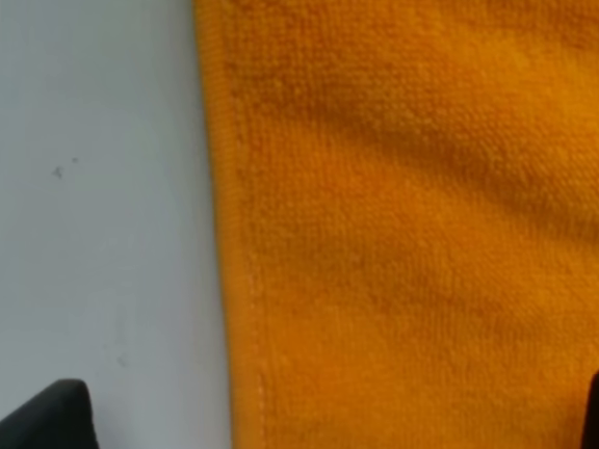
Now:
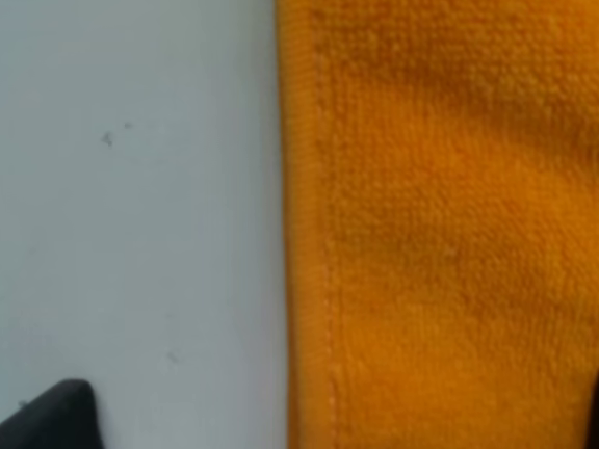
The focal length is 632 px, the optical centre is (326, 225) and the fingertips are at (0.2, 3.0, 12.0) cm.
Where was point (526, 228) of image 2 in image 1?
[416, 235]
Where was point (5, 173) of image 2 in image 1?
out of view
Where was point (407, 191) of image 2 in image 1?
[314, 209]
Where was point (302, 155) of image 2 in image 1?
[225, 182]
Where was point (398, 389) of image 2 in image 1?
[319, 378]
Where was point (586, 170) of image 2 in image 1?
[463, 186]
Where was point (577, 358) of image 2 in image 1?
[471, 347]
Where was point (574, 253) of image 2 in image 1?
[457, 255]
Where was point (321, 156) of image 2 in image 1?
[242, 182]
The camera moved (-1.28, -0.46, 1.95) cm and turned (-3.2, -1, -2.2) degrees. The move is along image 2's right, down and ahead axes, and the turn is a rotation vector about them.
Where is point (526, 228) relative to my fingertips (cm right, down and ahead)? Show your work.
In image 1: (416, 235)
Lens distortion: small
Corrected for the turn = (416, 235) rotated by (3.2, 1, 2.2) degrees = (428, 203)
Shift in x = 428 − 526 = -98 px
Pixels from centre = 428 − 326 = 102 px
Depth = (focal length × move right − pixels from centre × move ahead) ÷ shift = (632 × (-1.28) − 102 × 1.95) ÷ (-98) = (-808.96 − 198.9) ÷ (-98) = -1007.86 ÷ (-98) = 10.3 cm
Right of the camera = (x − centre x) × depth ÷ focal length = (526 − 326) × 10.3 ÷ 632 = 3.3 cm
Down from the camera = (y − centre y) × depth ÷ focal length = (228 − 225) × 10.3 ÷ 632 = 0.0 cm
Offset = (right, down, depth) − fingertips = (3.3, 0.0, 10.3) − (0.2, 3.0, 12.0) = (3.1, -3.0, -1.7) cm
Between the fingers? no
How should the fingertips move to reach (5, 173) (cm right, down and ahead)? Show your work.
In image 1: out of view, so can't triangulate
Depth ≈ 10.9 cm
Right of the camera = (x − centre x) × depth ÷ focal length = (5 − 326) × 10.9 ÷ 632 = -5.5 cm
Down from the camera = (y − centre y) × depth ÷ focal length = (173 − 225) × 10.9 ÷ 632 = -0.9 cm
Offset = (right, down, depth) − fingertips = (-5.5, -0.9, 10.9) − (0.2, 3.0, 12.0) = (-5.7, -3.9, -1.1) cm
Between the fingers? no
